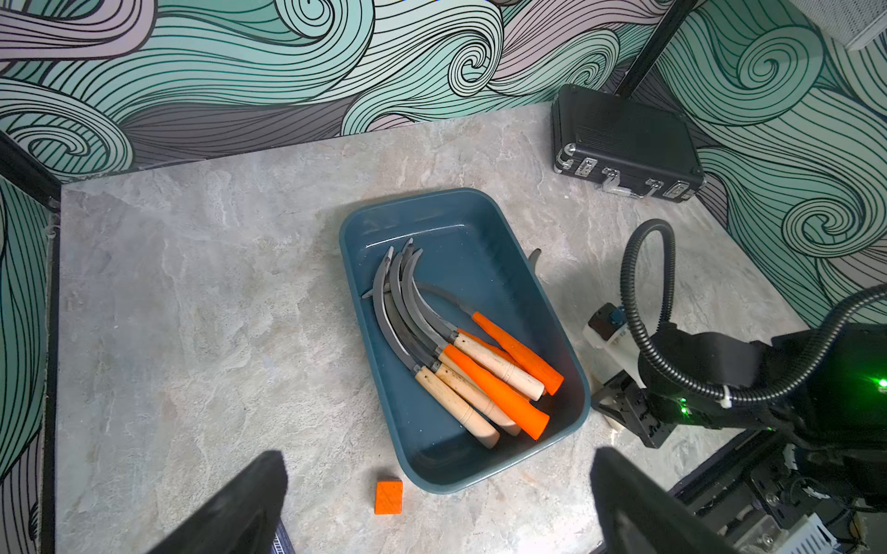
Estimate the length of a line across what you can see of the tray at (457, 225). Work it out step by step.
Actual size ≈ 35.4 cm
Edge pixels: (422, 194), (507, 467)
Apparent size = √((507 - 422)² + (467 - 194)²) = 286 px
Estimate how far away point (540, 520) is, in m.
0.377
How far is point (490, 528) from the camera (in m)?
0.366
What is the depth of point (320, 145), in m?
0.563
